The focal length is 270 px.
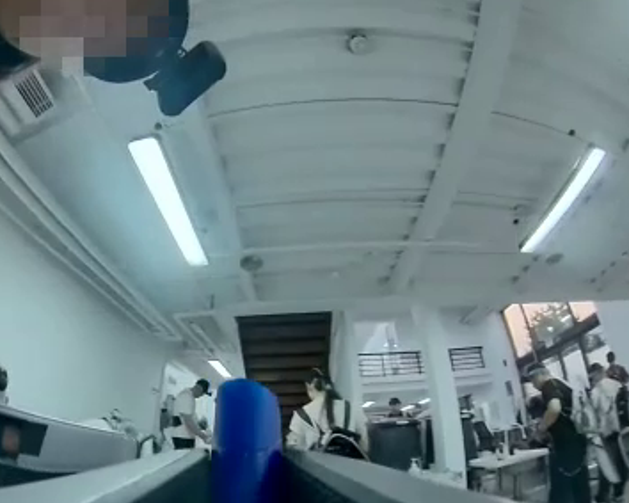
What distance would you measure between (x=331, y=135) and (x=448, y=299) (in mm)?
2530

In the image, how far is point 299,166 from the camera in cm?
205.7

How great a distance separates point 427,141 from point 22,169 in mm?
2828

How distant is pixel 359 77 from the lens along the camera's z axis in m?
1.61

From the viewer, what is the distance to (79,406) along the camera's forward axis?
5.445 ft

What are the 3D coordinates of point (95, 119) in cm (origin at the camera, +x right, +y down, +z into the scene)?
(-138.5, -98.5, 140.0)

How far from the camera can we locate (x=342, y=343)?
11.261 ft

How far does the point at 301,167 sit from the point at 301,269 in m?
1.30

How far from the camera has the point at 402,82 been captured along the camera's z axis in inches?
65.45

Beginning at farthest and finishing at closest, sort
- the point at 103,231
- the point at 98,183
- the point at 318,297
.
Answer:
the point at 318,297
the point at 103,231
the point at 98,183

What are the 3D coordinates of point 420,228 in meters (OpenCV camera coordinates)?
(0.992, -0.233, 2.598)

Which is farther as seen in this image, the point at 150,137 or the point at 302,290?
the point at 302,290

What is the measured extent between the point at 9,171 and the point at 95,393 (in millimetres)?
2322

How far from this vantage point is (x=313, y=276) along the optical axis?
3.20 m

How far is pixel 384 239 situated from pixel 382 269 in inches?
20.64

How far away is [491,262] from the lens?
10.621 feet

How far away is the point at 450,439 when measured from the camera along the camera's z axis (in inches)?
88.54

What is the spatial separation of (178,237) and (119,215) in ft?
2.45

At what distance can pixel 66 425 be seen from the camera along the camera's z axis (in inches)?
3.89

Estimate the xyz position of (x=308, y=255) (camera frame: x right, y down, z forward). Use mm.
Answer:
(-63, 36, 2894)

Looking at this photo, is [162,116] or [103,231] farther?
[103,231]

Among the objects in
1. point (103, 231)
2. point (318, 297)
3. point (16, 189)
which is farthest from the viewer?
point (318, 297)
